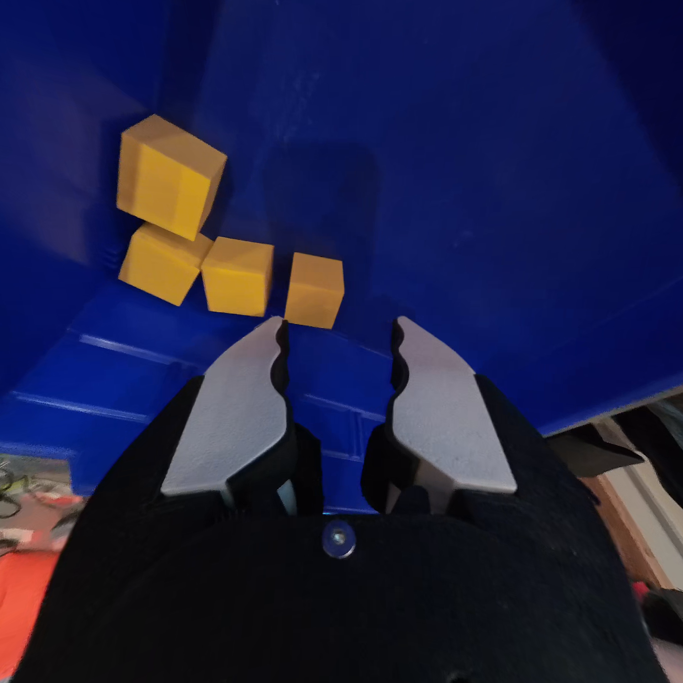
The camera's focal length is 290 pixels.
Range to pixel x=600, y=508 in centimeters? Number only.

156.8

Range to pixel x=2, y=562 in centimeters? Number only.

98.6

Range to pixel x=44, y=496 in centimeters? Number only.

51.5

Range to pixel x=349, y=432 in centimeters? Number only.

15.7

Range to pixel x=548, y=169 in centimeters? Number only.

11.9

